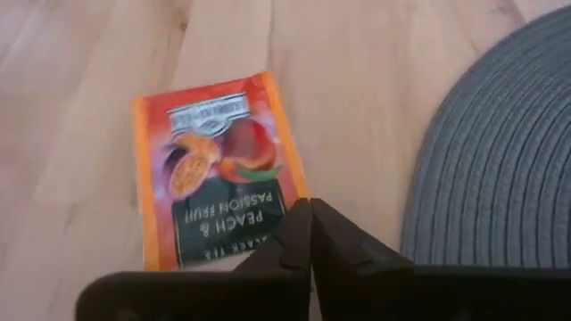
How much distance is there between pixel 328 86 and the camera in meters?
0.134

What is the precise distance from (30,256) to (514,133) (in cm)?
19.6

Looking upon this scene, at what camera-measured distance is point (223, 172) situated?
11.5cm

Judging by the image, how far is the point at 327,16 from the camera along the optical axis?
6.04 inches

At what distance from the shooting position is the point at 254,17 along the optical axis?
0.507ft

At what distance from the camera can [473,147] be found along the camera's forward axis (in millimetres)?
118

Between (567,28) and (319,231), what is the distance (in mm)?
168

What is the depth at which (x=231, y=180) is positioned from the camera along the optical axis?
0.113 m

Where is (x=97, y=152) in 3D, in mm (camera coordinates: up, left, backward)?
(5, 79, -123)

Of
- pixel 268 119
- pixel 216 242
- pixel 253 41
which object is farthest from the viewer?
pixel 253 41

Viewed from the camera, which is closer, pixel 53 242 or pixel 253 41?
pixel 53 242

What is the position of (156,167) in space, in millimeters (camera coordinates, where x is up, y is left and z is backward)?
(-2, 52, -118)

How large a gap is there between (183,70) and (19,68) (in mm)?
84

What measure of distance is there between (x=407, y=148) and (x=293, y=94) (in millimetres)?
54

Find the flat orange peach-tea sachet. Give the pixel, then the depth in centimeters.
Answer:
(215, 169), 11.5 centimeters

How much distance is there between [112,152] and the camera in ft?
0.402

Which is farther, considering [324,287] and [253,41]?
[253,41]

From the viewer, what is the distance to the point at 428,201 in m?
0.109
